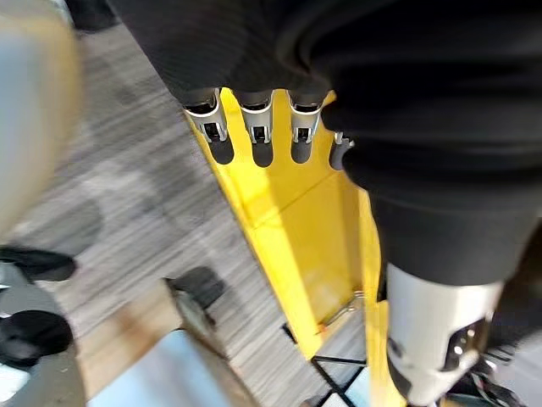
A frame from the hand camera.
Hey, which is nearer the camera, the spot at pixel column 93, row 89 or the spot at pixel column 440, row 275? The closer one is the spot at pixel column 440, row 275.
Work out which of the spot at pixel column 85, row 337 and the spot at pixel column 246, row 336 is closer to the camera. The spot at pixel column 85, row 337 is nearer.
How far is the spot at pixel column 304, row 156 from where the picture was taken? The spot at pixel column 304, row 156 sits about 19.0 centimeters away.
